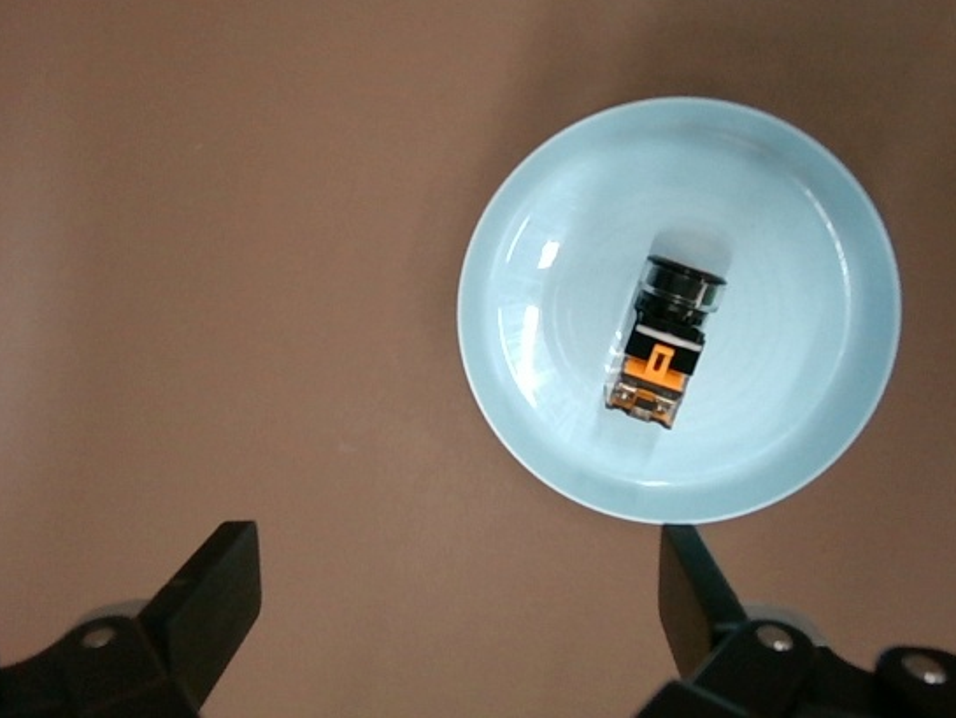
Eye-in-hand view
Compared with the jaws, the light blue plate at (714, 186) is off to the right.
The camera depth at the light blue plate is 0.29 m.
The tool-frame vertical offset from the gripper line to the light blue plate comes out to 0.10 m up.
